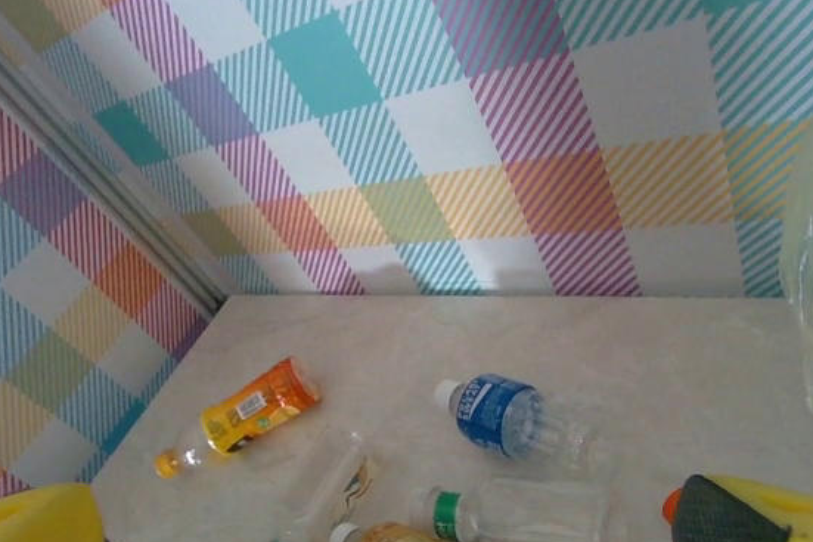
Lining the jaws up with the green cap @ <446, 516> requires a translation of 0.049 metres right and 0.277 metres down.
The along-axis distance from the fingertips to the green cap @ <446, 516> works out to 0.254 metres.
